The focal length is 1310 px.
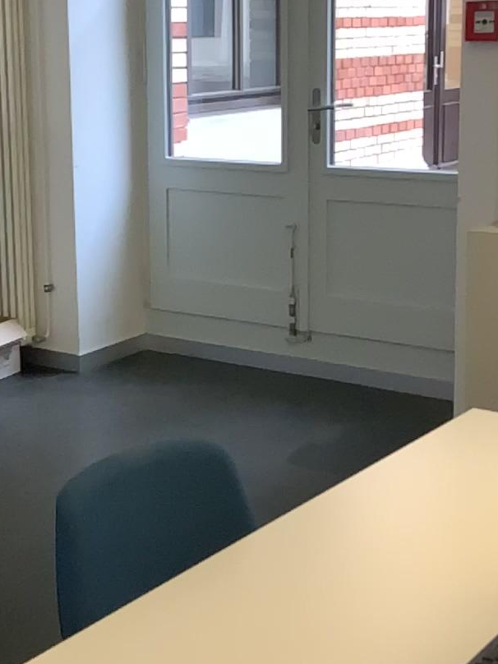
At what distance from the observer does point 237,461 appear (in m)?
4.74

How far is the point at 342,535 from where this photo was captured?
207cm

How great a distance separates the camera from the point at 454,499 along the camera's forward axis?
2.21 m

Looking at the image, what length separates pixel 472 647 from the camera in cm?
172

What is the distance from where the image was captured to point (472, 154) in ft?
14.4

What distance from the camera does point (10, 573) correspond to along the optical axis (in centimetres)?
373

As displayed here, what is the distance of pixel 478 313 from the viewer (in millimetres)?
3554

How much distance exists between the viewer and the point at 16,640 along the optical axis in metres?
3.34
